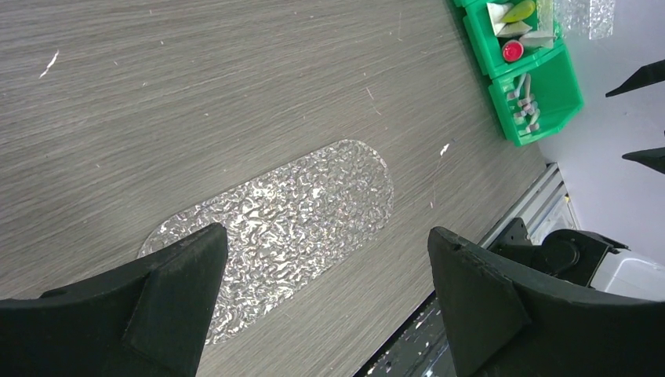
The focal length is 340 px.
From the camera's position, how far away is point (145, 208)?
0.886 feet

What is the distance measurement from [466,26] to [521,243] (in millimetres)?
374

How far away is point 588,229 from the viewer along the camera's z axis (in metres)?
0.71

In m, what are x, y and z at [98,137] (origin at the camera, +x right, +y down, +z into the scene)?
(-0.180, -0.041, 0.258)

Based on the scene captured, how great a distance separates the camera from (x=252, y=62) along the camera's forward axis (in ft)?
1.11

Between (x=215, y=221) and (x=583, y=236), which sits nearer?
(x=215, y=221)

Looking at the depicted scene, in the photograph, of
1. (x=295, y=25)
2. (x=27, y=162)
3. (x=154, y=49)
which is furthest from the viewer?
(x=295, y=25)

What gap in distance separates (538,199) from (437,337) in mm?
366

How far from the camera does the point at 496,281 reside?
0.288 feet

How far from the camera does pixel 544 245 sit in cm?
44.4

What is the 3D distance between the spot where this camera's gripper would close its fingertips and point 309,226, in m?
0.20

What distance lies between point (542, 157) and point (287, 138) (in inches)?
22.15

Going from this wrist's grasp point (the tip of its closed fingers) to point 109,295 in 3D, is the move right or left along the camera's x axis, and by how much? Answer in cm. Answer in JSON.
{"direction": "left", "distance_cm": 4.5}

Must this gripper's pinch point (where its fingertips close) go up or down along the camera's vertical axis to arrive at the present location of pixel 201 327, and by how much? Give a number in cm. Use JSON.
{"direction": "down", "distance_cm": 3.1}

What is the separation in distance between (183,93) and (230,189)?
94mm

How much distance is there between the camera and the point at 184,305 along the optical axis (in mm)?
106

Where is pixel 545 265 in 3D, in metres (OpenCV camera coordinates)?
(0.277, 0.096, 0.436)

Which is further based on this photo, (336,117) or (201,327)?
(336,117)

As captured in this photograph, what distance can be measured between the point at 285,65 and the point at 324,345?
0.965 ft

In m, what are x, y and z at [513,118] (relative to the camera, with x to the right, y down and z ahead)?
(0.298, -0.119, 0.554)

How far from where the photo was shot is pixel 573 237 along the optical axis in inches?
16.71

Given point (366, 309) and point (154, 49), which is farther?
point (366, 309)

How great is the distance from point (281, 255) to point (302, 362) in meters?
0.11

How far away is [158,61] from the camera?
290 mm

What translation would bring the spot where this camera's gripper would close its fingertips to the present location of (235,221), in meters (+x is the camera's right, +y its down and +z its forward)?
(-0.086, 0.010, 0.160)

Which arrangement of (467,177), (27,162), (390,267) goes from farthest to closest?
(467,177) → (390,267) → (27,162)

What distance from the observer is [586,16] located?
21.63 inches
